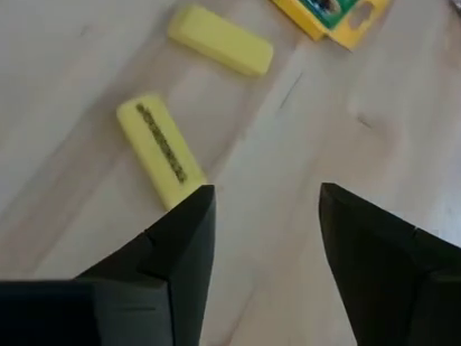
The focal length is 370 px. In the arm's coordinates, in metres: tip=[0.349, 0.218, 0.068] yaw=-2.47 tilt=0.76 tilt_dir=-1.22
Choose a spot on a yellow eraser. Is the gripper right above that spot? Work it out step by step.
Yellow eraser: at (217, 38)
Going straight down, the gripper lands at: (215, 231)
Gap right in the image ≈ -0.006 m
Gap up in the image ≈ 0.099 m
Image right, in the arm's axes = (cos(yaw), sin(yaw)) = (cos(-2.47), sin(-2.47)) = (-0.783, -0.622)
Image up, in the arm's axes = (-sin(yaw), cos(yaw)) = (0.622, -0.783)
Move = gap right · image right + gap up · image up = -0.006 · (-0.783, -0.622) + 0.099 · (0.622, -0.783) = (0.066, -0.074) m
Goal = tip + move = (0.349, 0.218) + (0.066, -0.074) = (0.415, 0.144) m
Length of the move = √(0.066² + (-0.074)²) = 0.099 m
Lined up (within 0.02 m)? 0.099 ≥ 0.02, so no
